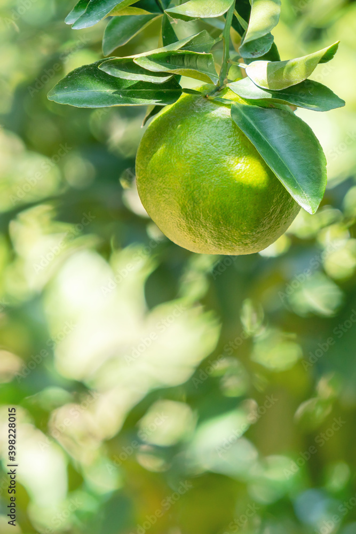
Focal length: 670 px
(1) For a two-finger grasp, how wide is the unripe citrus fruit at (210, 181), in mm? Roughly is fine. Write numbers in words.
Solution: Seventy-two millimetres
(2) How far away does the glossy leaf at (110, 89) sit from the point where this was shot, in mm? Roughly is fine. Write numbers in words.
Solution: Two hundred seventy millimetres
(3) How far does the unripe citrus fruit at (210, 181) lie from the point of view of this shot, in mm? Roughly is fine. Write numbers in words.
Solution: Two hundred eighty millimetres
